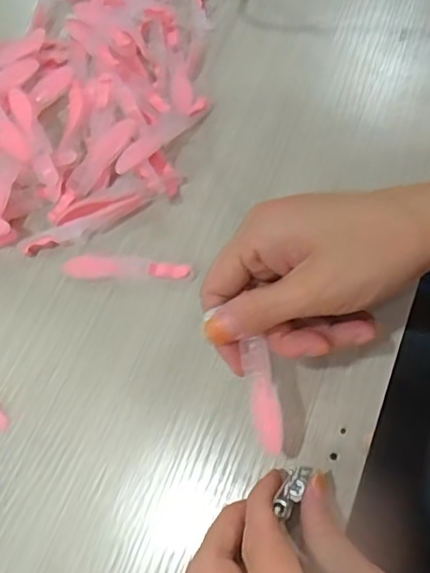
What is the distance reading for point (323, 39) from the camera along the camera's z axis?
1.248ft

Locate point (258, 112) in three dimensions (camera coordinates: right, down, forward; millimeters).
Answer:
(31, -117, 371)

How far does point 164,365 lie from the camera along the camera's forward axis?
0.323 m

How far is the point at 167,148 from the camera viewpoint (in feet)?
1.193

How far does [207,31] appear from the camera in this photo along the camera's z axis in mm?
396

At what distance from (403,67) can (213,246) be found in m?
0.178

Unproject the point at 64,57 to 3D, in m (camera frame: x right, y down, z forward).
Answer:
(-0.101, -0.160, 0.403)

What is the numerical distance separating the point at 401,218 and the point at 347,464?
0.128 metres

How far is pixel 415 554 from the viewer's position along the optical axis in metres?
0.446

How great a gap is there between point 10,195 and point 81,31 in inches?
5.37

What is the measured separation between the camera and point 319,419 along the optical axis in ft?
0.954

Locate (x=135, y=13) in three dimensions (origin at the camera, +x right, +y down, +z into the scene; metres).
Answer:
(-0.052, -0.191, 0.395)

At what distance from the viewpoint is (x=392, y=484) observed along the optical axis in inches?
18.33

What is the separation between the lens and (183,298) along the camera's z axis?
33.0 centimetres

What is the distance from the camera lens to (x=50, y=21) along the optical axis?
42.5 centimetres
